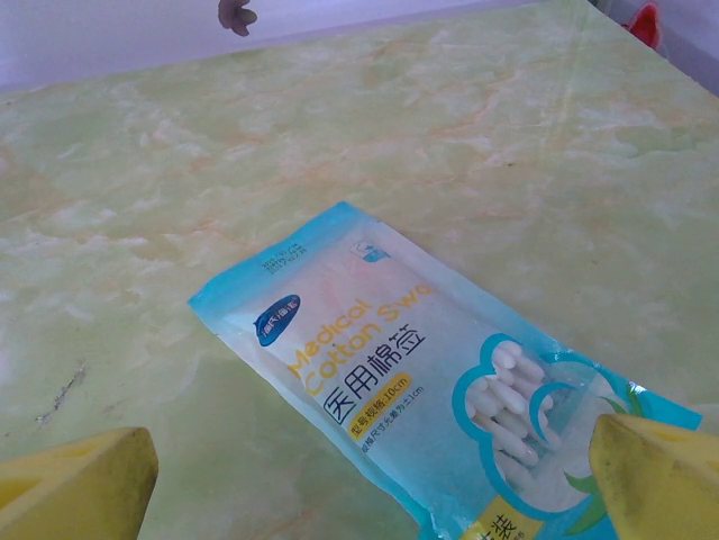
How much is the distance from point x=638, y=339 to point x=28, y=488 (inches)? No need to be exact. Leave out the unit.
7

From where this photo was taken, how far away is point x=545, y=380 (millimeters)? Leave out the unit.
144

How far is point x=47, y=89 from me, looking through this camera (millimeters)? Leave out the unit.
361

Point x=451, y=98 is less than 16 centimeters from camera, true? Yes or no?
No

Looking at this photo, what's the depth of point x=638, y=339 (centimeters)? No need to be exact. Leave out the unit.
17

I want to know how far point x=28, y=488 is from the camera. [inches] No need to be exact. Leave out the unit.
3

